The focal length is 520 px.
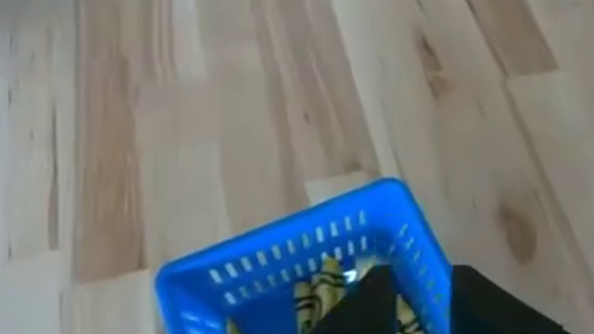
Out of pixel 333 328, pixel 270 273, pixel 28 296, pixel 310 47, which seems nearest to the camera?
pixel 333 328

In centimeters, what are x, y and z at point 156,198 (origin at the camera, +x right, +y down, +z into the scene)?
(-7.6, 1.8, 30.1)

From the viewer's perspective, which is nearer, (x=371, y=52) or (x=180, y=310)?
(x=180, y=310)

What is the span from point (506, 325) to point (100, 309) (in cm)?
24.5

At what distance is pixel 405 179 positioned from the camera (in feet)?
0.963

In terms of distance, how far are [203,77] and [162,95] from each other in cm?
2.6

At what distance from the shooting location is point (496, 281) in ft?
0.857

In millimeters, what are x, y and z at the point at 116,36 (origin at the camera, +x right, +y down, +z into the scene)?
(-112, -82, 357)

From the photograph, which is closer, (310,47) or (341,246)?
(341,246)

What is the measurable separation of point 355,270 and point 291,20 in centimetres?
17.9

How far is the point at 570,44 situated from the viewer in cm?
32.9

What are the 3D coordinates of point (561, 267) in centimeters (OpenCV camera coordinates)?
(14.3, 5.4, 26.1)

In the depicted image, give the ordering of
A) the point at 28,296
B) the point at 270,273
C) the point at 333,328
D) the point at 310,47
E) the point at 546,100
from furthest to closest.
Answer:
the point at 310,47
the point at 546,100
the point at 28,296
the point at 270,273
the point at 333,328

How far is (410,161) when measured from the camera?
0.980 ft

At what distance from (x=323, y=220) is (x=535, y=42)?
0.680ft

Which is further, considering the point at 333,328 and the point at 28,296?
the point at 28,296

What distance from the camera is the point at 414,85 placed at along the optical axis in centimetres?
32.3

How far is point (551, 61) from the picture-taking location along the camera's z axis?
1.064 feet

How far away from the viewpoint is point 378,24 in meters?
0.347

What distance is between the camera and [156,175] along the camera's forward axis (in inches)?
12.11

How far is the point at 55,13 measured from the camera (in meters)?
0.369

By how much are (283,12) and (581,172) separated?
217mm

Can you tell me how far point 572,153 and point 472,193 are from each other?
6.9 centimetres
